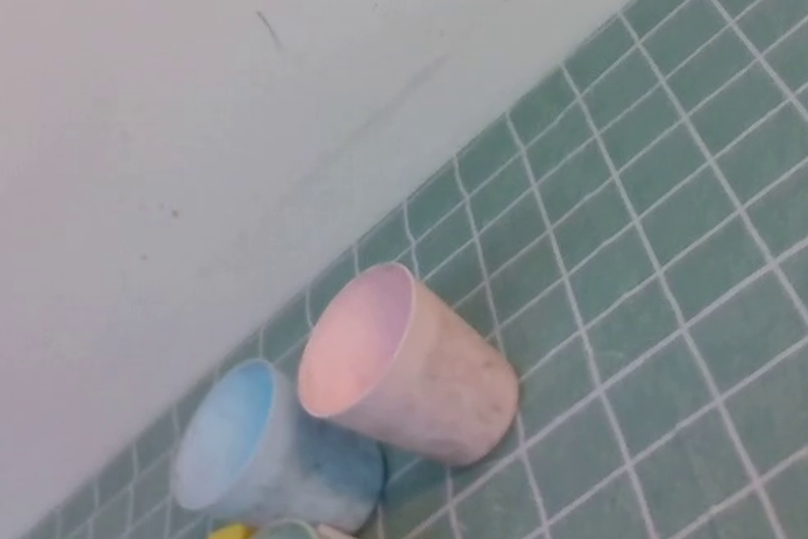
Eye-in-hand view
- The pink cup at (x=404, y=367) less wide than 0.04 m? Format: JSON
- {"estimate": false}
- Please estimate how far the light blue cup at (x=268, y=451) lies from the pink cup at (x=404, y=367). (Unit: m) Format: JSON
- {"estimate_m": 0.087}
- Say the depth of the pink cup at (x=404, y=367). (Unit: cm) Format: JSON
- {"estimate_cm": 41.5}
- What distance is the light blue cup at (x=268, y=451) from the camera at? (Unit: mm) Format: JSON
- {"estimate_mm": 451}
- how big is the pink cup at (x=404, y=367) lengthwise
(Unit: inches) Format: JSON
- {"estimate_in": 4.1}
